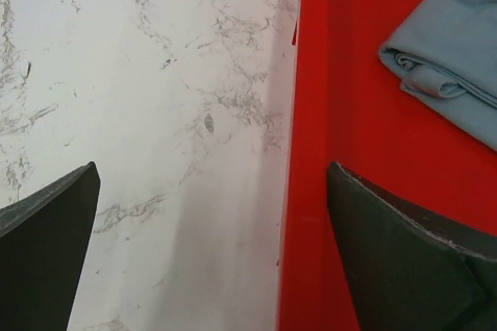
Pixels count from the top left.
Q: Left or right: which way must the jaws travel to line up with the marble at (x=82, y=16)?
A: left
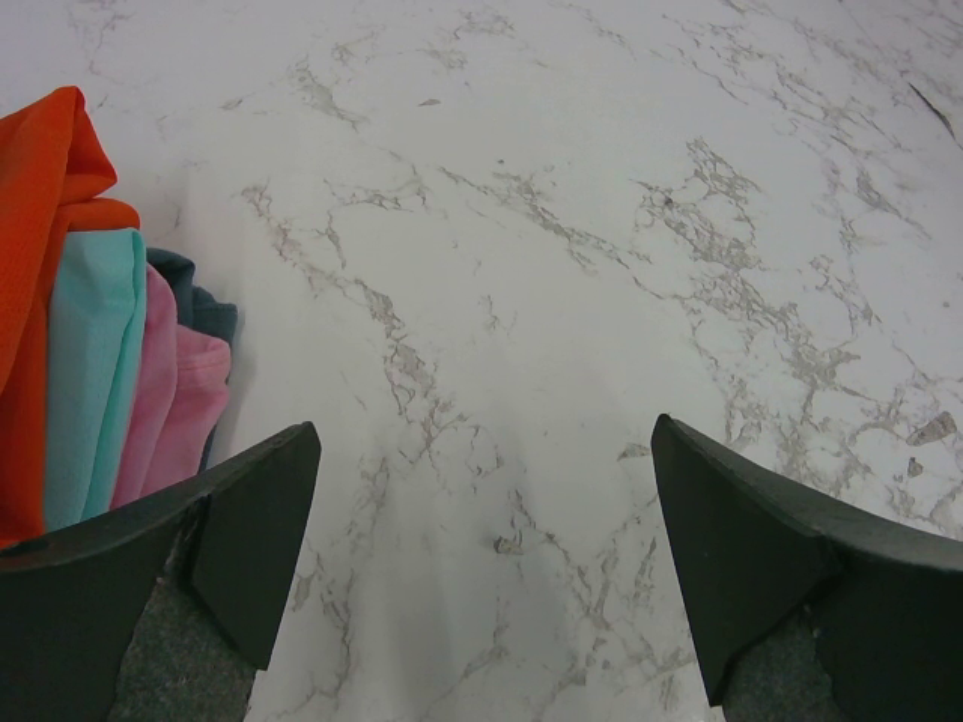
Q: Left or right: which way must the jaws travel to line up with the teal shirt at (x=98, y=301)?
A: left
